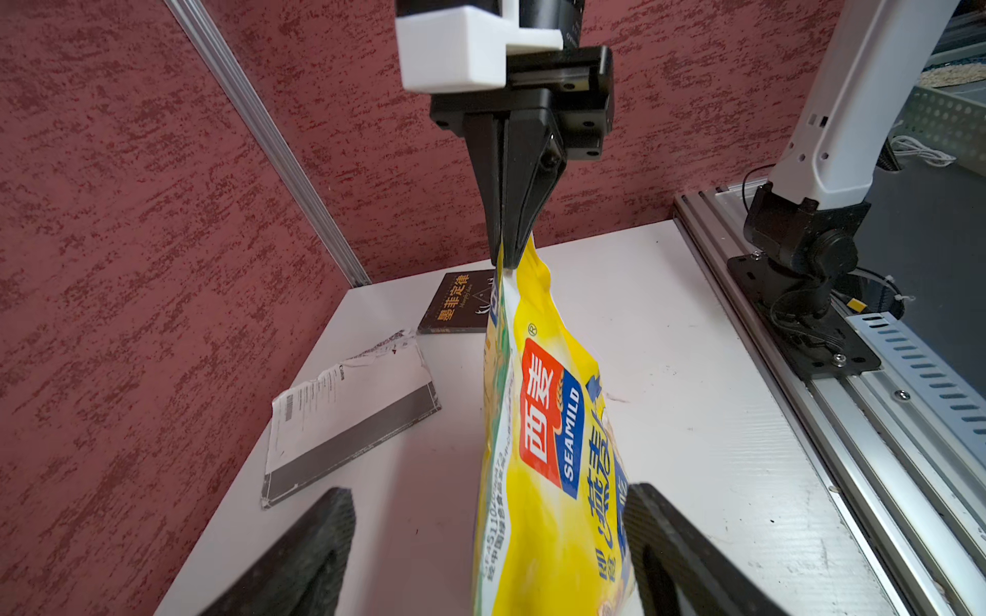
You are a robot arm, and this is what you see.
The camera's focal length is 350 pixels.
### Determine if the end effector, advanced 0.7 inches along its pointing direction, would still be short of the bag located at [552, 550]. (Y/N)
Y

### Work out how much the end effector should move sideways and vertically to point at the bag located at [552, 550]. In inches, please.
1.1 inches right / 3.1 inches down

